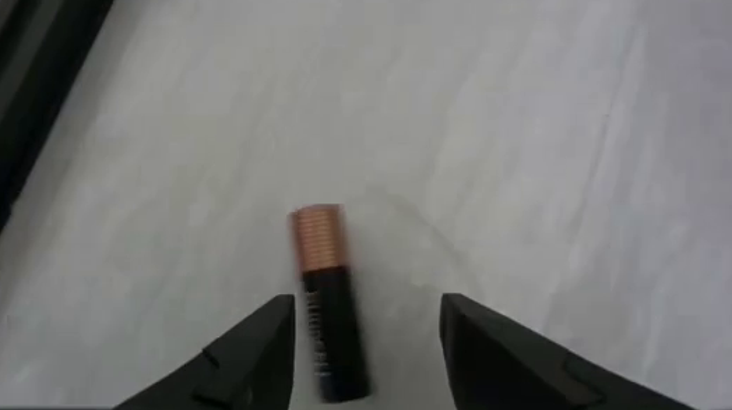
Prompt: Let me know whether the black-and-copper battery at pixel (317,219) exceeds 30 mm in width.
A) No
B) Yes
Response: A

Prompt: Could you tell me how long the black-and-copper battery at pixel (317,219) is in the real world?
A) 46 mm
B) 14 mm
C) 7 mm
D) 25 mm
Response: A

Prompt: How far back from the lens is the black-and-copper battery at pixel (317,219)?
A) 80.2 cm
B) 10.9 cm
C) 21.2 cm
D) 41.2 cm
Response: B

